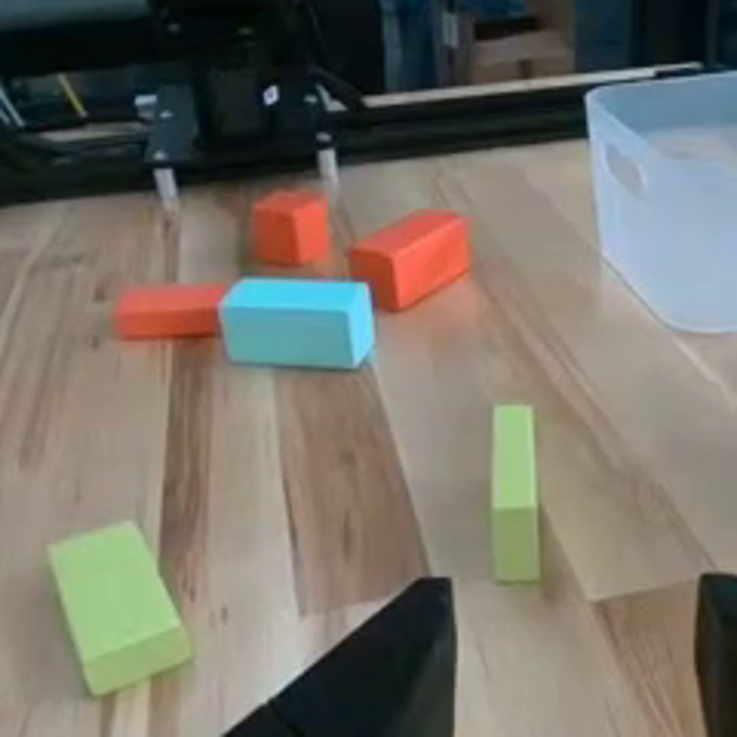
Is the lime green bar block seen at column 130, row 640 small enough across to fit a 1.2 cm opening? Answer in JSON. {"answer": false}
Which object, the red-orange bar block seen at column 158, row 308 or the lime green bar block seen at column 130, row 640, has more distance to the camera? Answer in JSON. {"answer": "red-orange bar block"}
